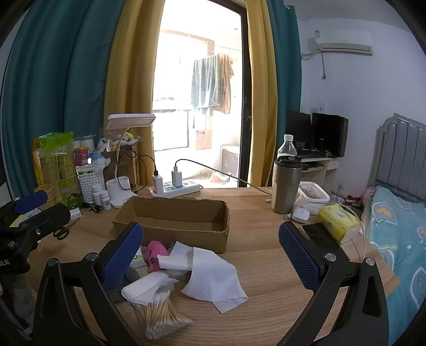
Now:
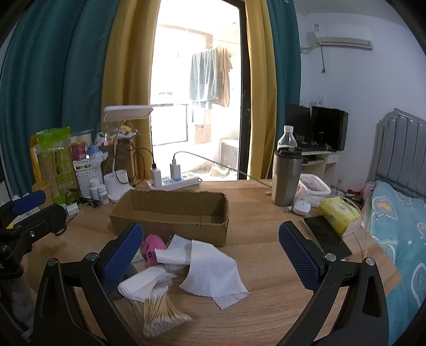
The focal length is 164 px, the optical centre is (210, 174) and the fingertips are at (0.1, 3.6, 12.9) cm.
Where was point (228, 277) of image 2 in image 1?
[228, 282]
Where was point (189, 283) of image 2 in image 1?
[190, 288]
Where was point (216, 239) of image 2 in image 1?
[216, 246]
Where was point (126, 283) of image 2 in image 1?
[129, 287]
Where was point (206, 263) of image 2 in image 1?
[207, 269]
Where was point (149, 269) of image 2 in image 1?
[152, 274]
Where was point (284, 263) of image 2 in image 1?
[282, 268]
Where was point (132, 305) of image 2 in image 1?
[135, 308]
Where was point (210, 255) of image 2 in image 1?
[211, 261]
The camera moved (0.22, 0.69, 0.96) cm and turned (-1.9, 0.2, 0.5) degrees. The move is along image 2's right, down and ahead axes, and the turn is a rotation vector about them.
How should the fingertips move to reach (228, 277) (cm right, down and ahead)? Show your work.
In image 1: (228, 282)
Lens distortion: too large to triangulate
Depth by eye ~ 23.6 cm
Right of the camera ~ 3.1 cm
Down from the camera ~ 17.4 cm
Offset = (right, down, depth) - fingertips = (3.1, 17.4, 23.6) - (0.1, 3.6, 12.9) = (3.0, 13.8, 10.7) cm
If I closed now, would that point be between the fingertips? no
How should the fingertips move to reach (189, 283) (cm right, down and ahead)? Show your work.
In image 1: (190, 288)
Lens distortion: too large to triangulate
Depth by eye ~ 19.7 cm
Right of the camera ~ -3.1 cm
Down from the camera ~ 15.8 cm
Offset = (right, down, depth) - fingertips = (-3.1, 15.8, 19.7) - (0.1, 3.6, 12.9) = (-3.2, 12.2, 6.8) cm
If I closed now, would that point be between the fingertips? no
